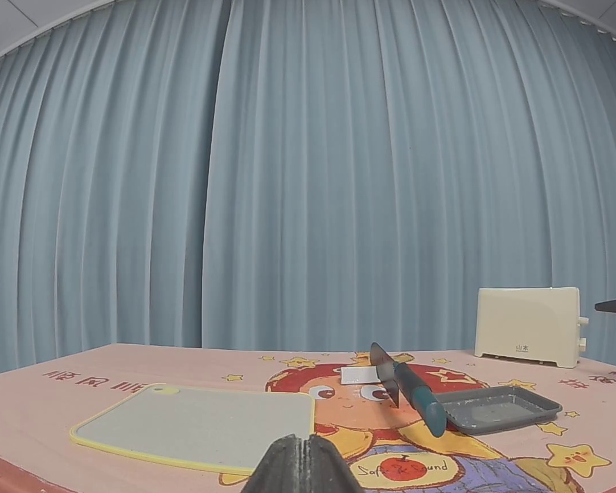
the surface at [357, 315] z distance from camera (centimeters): 116.3
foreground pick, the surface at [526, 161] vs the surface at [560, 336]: surface at [560, 336]
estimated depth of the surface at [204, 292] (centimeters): 115.3
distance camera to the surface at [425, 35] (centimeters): 137.1
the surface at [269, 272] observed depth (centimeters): 122.3
